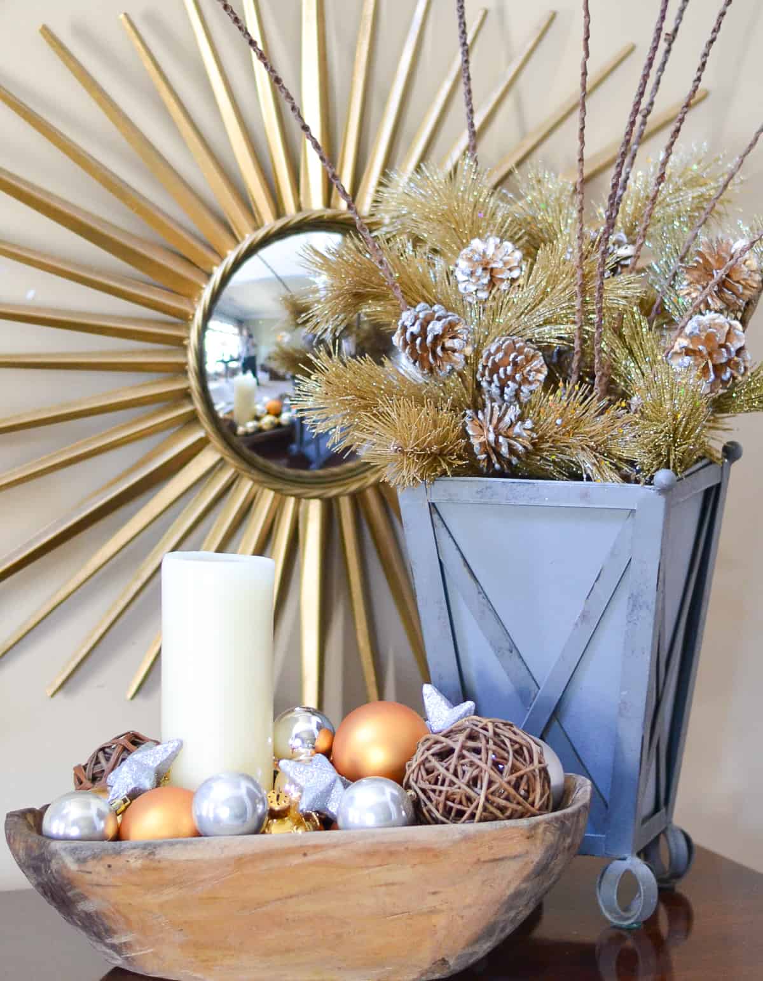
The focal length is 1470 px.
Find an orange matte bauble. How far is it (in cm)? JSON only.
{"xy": [377, 741], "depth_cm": 96.0}
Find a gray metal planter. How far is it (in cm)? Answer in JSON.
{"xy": [580, 636], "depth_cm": 100.3}
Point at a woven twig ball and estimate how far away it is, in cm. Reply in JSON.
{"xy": [479, 774], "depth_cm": 88.5}
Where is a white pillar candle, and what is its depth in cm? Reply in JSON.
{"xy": [218, 664], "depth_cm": 94.8}
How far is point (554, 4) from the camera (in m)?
1.303
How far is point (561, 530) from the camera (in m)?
1.001
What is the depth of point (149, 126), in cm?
116.0
